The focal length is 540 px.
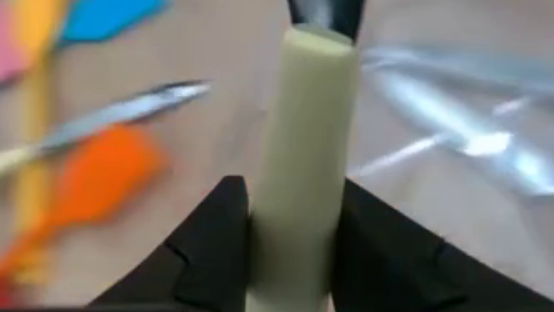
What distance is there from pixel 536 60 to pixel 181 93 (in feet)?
0.633

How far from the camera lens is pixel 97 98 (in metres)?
0.332

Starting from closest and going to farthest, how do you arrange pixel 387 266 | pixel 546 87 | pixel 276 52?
pixel 387 266 < pixel 546 87 < pixel 276 52

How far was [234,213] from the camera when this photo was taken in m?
0.087

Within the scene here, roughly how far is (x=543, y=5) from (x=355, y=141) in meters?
0.119

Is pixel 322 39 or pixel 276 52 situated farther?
pixel 276 52

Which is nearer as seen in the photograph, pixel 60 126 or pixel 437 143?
pixel 437 143

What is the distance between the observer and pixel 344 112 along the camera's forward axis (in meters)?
0.087

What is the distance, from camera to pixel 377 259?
7.6 cm

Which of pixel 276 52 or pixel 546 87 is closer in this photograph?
pixel 546 87

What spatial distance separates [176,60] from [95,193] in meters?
0.093

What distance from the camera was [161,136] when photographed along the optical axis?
1.044 ft

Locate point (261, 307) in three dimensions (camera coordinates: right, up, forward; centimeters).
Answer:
(-0.3, -2.5, 9.4)

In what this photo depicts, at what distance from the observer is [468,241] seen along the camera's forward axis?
0.907 ft

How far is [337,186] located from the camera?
0.090 metres

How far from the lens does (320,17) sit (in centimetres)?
8.6

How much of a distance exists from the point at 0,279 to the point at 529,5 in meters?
0.333

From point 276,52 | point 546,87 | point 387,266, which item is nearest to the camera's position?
point 387,266

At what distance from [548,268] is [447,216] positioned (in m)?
0.049

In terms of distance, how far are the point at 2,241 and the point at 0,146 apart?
61 mm

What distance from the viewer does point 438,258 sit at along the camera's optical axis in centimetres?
7.4

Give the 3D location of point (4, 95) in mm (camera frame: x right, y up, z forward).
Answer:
(-184, 40, 345)

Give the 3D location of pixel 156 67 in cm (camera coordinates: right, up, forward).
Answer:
(-7.5, 5.5, 32.7)
